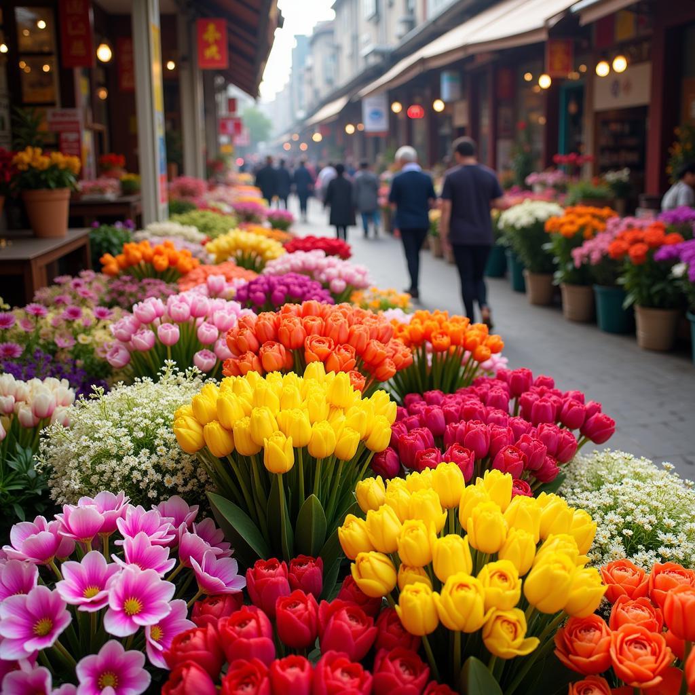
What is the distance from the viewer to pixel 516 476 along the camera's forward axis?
188 cm

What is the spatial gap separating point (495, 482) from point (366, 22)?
3944 cm

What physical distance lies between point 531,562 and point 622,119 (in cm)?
1261

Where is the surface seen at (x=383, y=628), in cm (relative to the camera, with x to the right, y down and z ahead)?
(6, 46, 133)

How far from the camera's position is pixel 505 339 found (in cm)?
791

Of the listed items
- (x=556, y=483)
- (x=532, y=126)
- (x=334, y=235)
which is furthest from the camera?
(x=334, y=235)

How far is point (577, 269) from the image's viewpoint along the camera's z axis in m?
8.59

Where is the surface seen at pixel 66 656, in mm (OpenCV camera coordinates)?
(-461, 506, 1314)

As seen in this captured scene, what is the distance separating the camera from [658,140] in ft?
35.0

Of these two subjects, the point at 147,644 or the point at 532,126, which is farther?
the point at 532,126

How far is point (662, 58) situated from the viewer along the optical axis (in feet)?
34.2

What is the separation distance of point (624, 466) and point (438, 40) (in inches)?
717

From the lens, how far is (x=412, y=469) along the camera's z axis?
76.1 inches

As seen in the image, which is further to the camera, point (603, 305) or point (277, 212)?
point (277, 212)

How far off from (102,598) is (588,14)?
9.03 metres

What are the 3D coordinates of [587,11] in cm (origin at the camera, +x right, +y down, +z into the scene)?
(262, -368, 877)

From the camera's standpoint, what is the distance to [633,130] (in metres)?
12.4

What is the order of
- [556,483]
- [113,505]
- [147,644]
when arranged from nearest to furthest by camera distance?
1. [147,644]
2. [113,505]
3. [556,483]

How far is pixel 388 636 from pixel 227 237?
4228 millimetres

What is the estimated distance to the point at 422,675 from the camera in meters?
1.21

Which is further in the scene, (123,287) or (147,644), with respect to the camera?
(123,287)

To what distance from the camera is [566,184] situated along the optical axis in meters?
12.8

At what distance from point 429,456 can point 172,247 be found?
3139 mm
